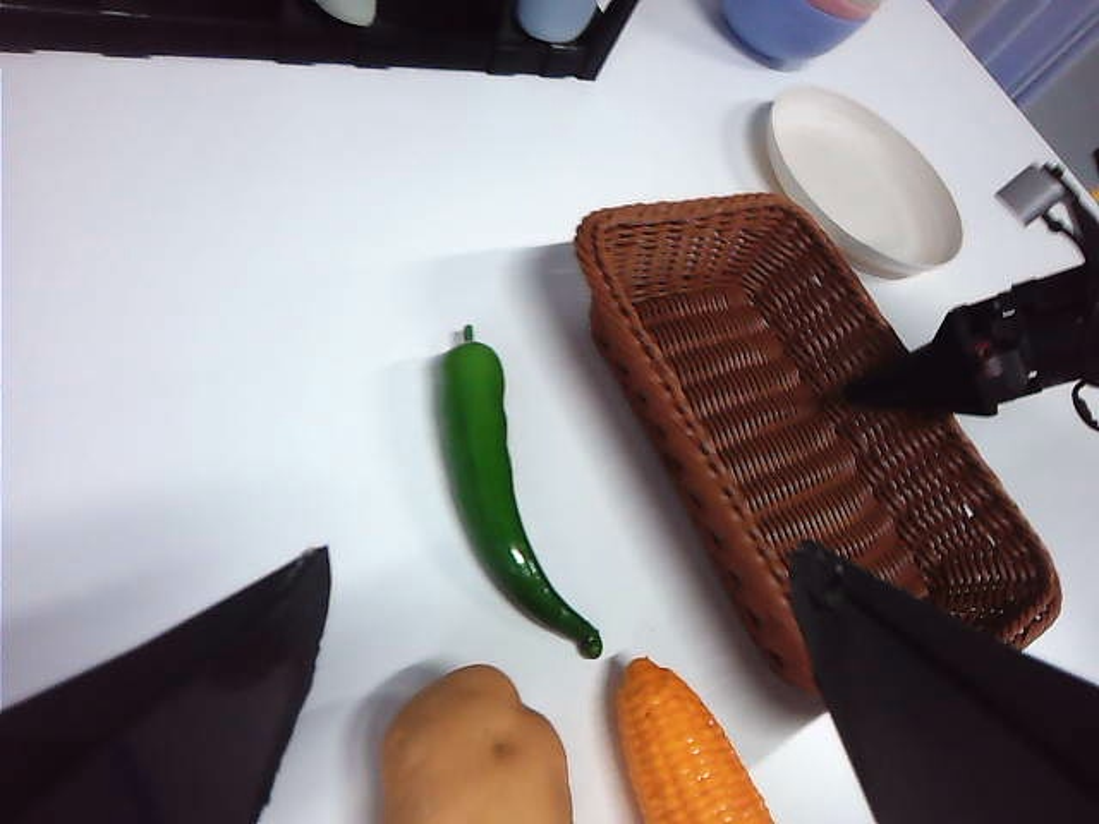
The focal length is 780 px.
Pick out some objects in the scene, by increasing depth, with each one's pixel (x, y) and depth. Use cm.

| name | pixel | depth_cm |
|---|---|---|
| brown potato | [466, 749] | 26.2 |
| orange corn cob | [682, 766] | 30.7 |
| green chili pepper | [474, 419] | 37.1 |
| brown wicker basket | [734, 328] | 48.5 |
| white plate | [869, 187] | 67.5 |

